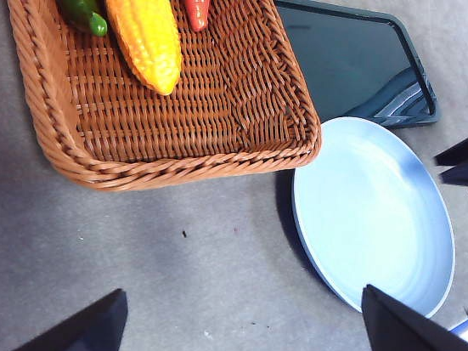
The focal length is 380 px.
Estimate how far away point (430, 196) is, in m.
0.432
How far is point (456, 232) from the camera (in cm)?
45.7
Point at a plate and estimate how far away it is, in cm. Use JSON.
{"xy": [375, 213], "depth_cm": 39.8}
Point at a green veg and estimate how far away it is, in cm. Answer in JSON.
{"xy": [82, 13], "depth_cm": 25.7}
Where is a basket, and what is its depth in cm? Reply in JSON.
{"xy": [180, 167], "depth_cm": 22.9}
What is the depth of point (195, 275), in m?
0.281
